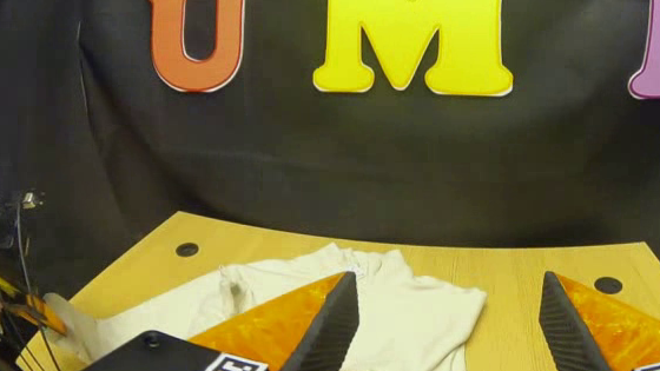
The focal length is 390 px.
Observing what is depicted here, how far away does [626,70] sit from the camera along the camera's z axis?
1.639 ft

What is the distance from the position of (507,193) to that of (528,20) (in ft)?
1.27

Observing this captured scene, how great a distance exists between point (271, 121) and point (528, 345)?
67.7cm

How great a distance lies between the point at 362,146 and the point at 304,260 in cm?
28.5

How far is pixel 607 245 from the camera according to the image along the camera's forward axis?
2.125 ft

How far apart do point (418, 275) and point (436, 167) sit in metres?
0.24

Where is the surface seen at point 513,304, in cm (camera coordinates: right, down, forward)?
(29.1, 24.5, 56.8)

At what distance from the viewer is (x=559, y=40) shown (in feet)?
1.73

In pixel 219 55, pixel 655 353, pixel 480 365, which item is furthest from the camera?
pixel 219 55

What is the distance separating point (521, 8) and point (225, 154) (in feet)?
2.37

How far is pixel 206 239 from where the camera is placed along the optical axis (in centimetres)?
86.4

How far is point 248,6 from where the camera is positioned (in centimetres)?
71.6

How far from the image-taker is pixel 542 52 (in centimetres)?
54.6

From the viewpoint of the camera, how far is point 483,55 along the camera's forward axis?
1.924 feet

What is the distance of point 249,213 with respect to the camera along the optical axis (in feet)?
3.03

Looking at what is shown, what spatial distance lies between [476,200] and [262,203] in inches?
19.18

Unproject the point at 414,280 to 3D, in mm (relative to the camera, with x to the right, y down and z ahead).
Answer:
(139, 196, 650)

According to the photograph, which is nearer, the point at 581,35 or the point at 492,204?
the point at 581,35

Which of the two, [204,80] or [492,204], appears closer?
[492,204]

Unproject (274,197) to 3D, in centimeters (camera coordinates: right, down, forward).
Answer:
(-13.2, 3.3, 87.7)

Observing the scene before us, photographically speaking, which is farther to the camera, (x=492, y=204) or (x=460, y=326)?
(x=492, y=204)

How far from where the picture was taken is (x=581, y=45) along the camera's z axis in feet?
1.69

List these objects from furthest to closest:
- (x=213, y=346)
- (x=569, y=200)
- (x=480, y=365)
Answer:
(x=569, y=200)
(x=480, y=365)
(x=213, y=346)
